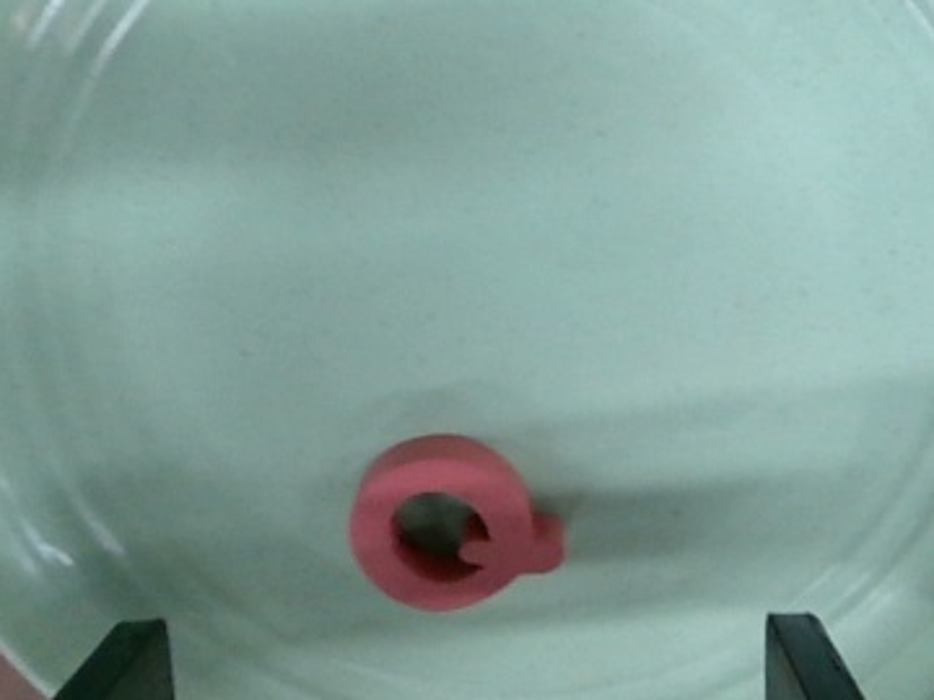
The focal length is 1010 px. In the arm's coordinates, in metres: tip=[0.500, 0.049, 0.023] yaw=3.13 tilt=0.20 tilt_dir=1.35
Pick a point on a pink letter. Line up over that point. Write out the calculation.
Pink letter: at (452, 527)
Where the gripper would land: (477, 575)
Error right in the picture ≈ -0.005 m
Error up in the picture ≈ 0.006 m
Picture right, in the arm's axes = (cos(yaw), sin(yaw)) = (cos(3.13), sin(3.13)) = (-1.000, 0.012)
Picture up, in the arm's axes = (-sin(yaw), cos(yaw)) = (-0.012, -1.000)
Move = error right × picture right + error up × picture up = -0.005 × (-1.000, 0.012) + 0.006 × (-0.012, -1.000) = (0.005, -0.006) m
New position = tip + move = (0.500, 0.049) + (0.005, -0.006) = (0.505, 0.043) m
Length of the move = √(0.005² + (-0.006)²) = 0.008 m
Lined up to begin with (within 0.02 m)? 0.008 < 0.02, so yes
